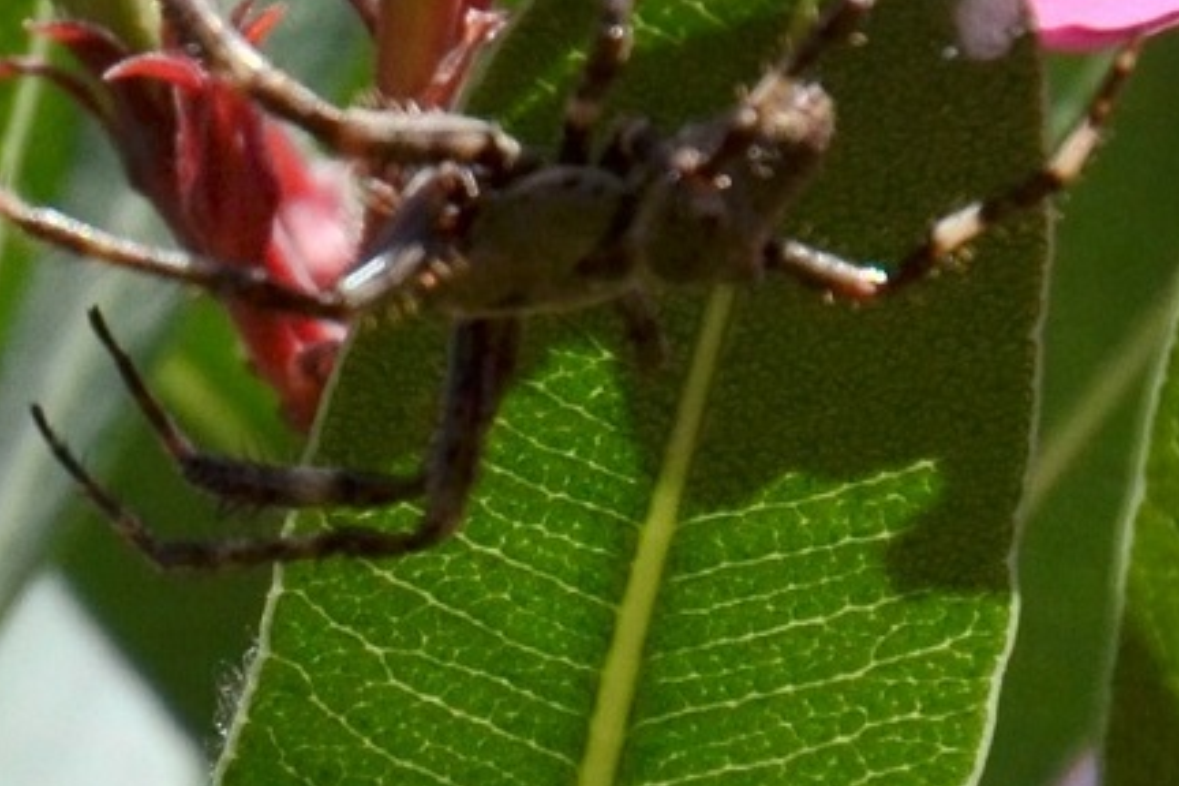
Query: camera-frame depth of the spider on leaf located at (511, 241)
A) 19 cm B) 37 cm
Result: A)
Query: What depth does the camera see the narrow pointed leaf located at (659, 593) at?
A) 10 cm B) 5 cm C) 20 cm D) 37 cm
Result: C)
